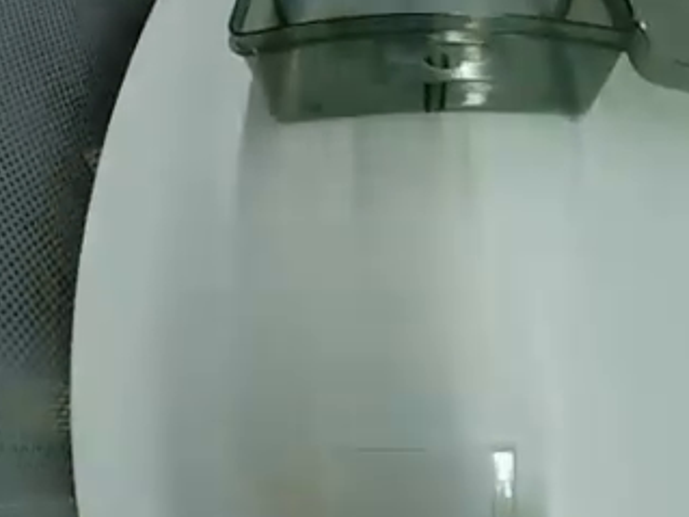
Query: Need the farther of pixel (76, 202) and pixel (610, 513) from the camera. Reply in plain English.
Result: When pixel (76, 202) and pixel (610, 513) are compared by camera distance, the farther is pixel (76, 202).
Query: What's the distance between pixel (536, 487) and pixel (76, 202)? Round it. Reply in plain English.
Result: The estimated distance from pixel (76, 202) to pixel (536, 487) is 21cm.
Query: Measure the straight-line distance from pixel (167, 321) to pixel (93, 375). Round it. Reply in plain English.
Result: The Euclidean distance from pixel (167, 321) to pixel (93, 375) measures 4cm.
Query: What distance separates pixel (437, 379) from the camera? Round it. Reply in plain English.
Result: Relative to the camera, pixel (437, 379) sits at a depth of 12cm.
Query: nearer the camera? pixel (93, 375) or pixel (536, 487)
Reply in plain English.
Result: Between pixel (93, 375) and pixel (536, 487), the lens is nearest to pixel (536, 487).
